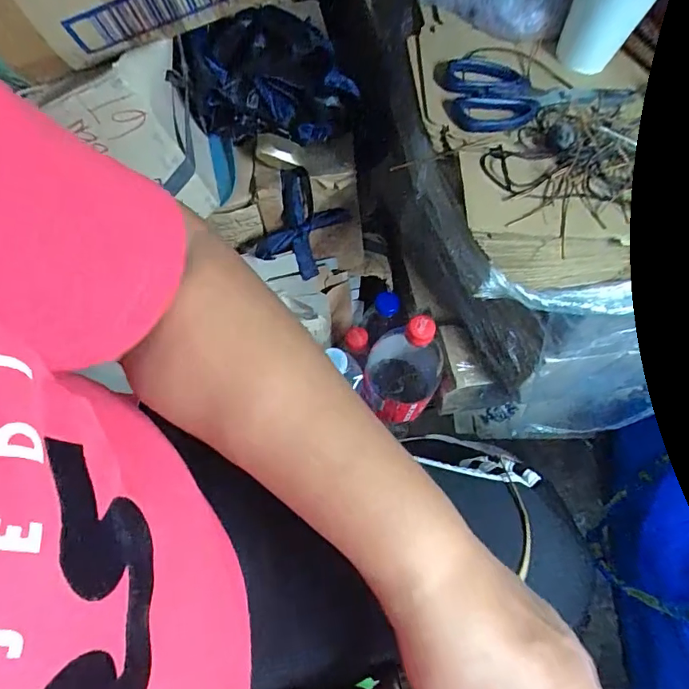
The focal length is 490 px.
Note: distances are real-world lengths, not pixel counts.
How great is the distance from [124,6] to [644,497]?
0.705 metres

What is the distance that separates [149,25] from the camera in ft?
1.270

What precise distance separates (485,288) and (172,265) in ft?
0.858

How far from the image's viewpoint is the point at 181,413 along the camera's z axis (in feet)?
0.805

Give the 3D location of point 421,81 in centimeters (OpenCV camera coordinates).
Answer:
(7.2, -24.4, 45.9)

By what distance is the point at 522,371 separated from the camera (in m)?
0.546

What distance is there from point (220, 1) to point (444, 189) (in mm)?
228

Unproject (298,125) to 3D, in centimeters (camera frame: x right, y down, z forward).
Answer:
(-4.9, -23.3, 52.6)

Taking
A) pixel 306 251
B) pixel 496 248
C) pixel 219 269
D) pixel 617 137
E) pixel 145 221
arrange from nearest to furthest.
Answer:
pixel 145 221 < pixel 219 269 < pixel 496 248 < pixel 617 137 < pixel 306 251

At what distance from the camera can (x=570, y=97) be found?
43.8 centimetres

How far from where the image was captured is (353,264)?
0.635m

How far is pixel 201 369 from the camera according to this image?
232 millimetres

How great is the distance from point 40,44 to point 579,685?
1.693ft

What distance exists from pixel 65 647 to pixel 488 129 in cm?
43.9

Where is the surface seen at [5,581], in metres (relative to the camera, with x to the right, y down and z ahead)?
(-0.082, 0.057, 0.119)

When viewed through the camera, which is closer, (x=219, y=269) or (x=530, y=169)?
(x=219, y=269)

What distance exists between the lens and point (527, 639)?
20.7 cm

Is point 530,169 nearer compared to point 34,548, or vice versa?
point 34,548

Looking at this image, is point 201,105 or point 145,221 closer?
point 145,221

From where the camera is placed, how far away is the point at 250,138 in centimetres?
53.2

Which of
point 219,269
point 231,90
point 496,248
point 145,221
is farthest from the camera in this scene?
point 231,90

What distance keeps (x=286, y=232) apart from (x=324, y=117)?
127mm

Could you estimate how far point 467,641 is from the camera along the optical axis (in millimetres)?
200
